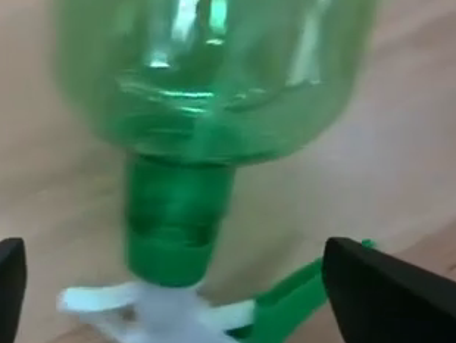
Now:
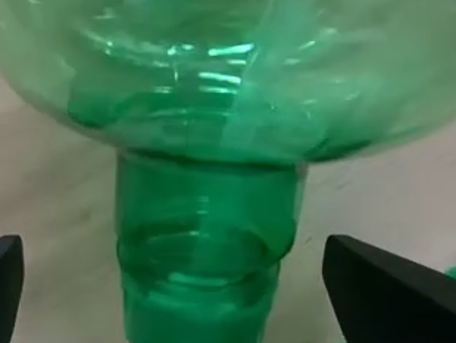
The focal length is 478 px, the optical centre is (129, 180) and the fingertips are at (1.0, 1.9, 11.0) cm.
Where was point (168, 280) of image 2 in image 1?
[154, 229]
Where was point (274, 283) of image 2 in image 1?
[216, 233]
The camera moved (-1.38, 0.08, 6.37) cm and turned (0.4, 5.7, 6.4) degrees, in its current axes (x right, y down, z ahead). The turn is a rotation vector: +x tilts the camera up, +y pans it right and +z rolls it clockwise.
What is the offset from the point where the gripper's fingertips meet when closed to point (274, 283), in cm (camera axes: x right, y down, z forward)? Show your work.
Same point in image 1: (216, 233)
Lens distortion: small
With the camera's turn undone = (216, 233) rotated by (-0.4, -5.7, -6.4) degrees = (173, 228)
Disparity in x = 173 − 274 = -101 px
Pixels from centre = 173 − 129 = 44 px
Depth = (focal length × move right − pixels from centre × move ahead) / disparity = (478 × (-1.38) − 44 × 6.37) / (-101) = (-659.64 − 280.28) / (-101) = -939.92 / (-101) = 9.3 cm
Right of the camera = (x − centre x) × depth / focal length = (274 − 129) × 9.3 / 478 = 2.8 cm
Down from the camera = (y − centre y) × depth / focal length = (283 − 180) × 9.3 / 478 = 2.0 cm
From the fingertips = (right, down, depth) − fingertips = (2.8, 2.0, 9.3) − (1.0, 1.9, 11.0) = (1.8, 0.1, -1.7) cm
Would closing now pinch that exact spot? yes
